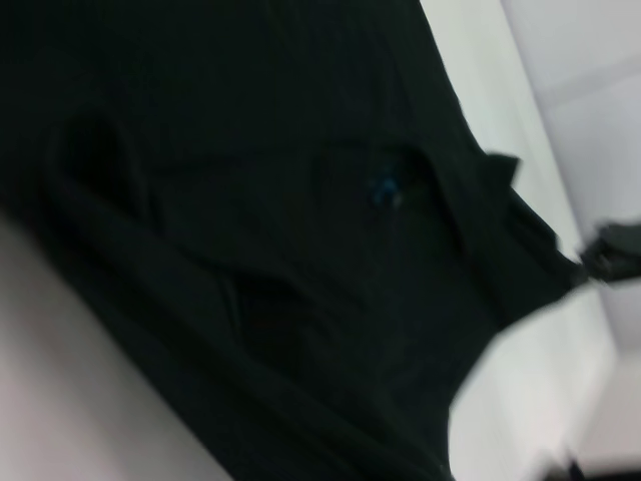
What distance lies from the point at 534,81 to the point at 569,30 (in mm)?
74

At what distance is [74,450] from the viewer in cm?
19.5

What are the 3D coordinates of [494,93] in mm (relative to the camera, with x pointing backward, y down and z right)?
(-695, -170, 204)

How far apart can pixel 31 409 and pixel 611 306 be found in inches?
31.96

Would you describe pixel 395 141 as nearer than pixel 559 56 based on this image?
Yes

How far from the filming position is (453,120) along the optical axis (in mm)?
526

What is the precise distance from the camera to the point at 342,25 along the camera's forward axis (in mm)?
408

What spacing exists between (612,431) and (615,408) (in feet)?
0.167

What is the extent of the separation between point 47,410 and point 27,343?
0.022 metres

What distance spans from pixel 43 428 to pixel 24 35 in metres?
0.136

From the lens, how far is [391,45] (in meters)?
0.462

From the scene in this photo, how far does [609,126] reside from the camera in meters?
0.797

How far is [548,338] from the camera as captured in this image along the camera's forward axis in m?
0.608

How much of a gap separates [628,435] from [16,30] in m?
0.676

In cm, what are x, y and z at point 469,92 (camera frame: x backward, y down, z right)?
(-61.9, -15.2, 15.7)

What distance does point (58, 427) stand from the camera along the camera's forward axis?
7.59 inches

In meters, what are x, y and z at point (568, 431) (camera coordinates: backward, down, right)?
(-0.576, 0.176, 0.238)

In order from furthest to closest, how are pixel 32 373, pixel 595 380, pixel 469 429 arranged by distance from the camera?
pixel 595 380, pixel 469 429, pixel 32 373

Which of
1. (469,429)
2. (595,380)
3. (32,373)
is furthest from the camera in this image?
(595,380)

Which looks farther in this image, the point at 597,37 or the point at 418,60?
the point at 597,37

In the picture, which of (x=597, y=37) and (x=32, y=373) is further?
(x=597, y=37)

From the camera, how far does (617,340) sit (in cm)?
83.7

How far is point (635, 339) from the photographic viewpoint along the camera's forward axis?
82.9 centimetres
